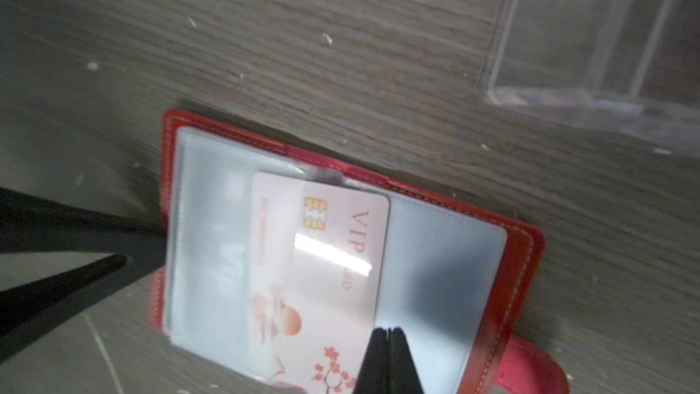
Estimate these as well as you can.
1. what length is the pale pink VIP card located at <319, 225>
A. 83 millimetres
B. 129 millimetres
A.
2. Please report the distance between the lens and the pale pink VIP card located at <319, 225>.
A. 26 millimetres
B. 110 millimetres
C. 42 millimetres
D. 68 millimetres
B.
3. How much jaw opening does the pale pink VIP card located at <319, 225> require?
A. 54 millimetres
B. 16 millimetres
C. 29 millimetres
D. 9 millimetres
A.
